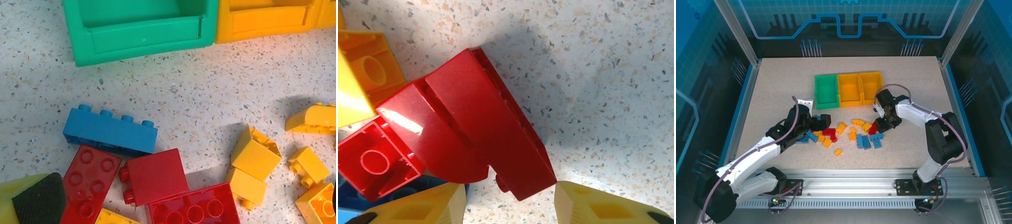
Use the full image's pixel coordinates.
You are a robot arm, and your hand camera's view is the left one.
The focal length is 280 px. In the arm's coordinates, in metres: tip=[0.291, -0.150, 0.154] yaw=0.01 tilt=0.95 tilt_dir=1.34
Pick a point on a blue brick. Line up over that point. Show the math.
Blue brick: at (109, 131)
Spot straight below the gripper: (146, 202)
Error right in the picture ≈ -0.031 m
Error up in the picture ≈ 0.046 m
Picture right, in the arm's axes = (cos(yaw), sin(yaw)) = (cos(0.01), sin(0.01)) = (1.000, 0.010)
Picture up, in the arm's axes = (-sin(yaw), cos(yaw)) = (-0.010, 1.000)
Move = error right * picture right + error up * picture up = -0.031 * (1.000, 0.010) + 0.046 * (-0.010, 1.000) = (-0.031, 0.046) m
Target = tip + move = (0.291, -0.150) + (-0.031, 0.046) = (0.260, -0.104) m
Distance to move = sqrt((-0.031)^2 + 0.046^2) = 0.055 m
Already lined up (within 0.02 m)? 0.055 >= 0.02, so no
